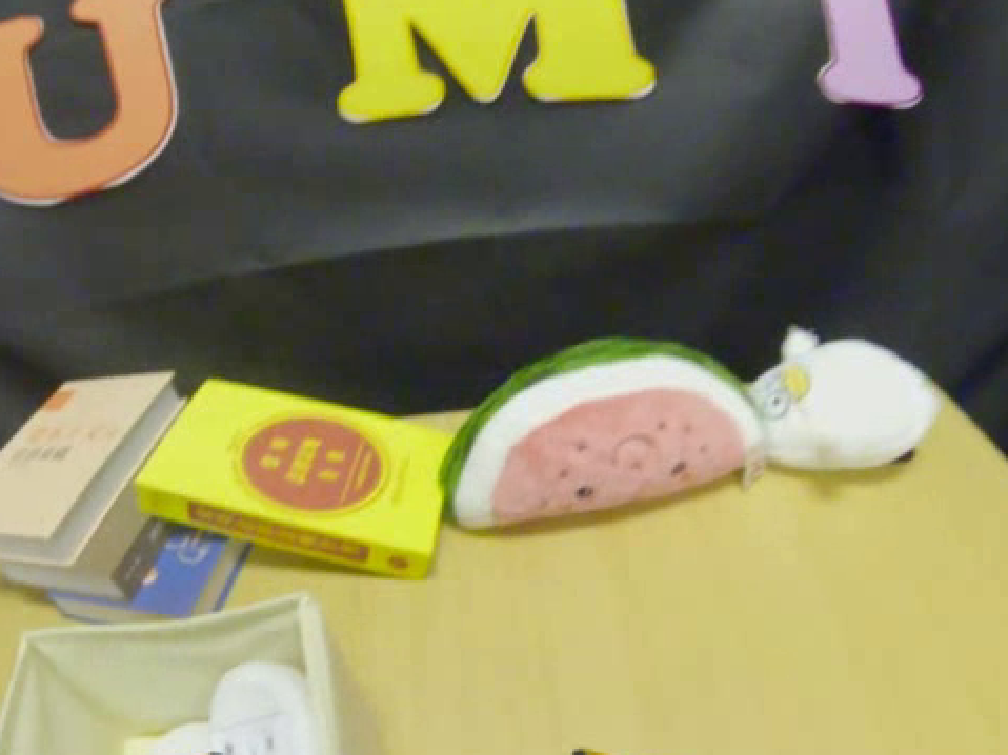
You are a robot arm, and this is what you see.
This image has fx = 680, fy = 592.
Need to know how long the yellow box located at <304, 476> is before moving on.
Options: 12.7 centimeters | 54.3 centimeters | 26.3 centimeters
26.3 centimeters
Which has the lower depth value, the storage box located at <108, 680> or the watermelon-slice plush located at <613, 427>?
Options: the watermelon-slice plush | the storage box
the storage box
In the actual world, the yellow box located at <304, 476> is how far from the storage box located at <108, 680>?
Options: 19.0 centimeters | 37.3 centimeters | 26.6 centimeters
26.6 centimeters
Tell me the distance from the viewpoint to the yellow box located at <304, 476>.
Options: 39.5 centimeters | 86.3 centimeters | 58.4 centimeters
58.4 centimeters
